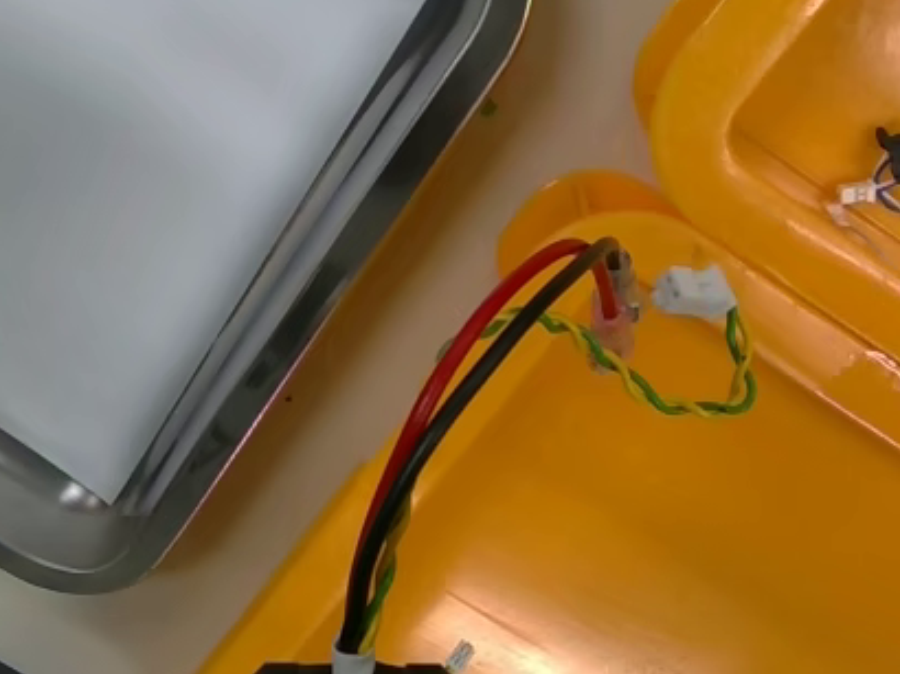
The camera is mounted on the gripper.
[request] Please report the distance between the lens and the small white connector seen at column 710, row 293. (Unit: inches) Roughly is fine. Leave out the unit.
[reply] 7
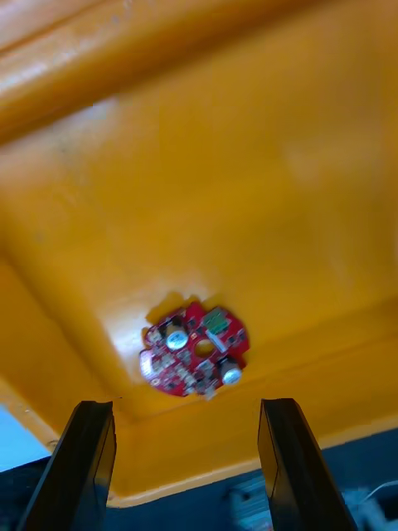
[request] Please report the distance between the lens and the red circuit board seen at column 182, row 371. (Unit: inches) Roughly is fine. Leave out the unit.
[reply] 11
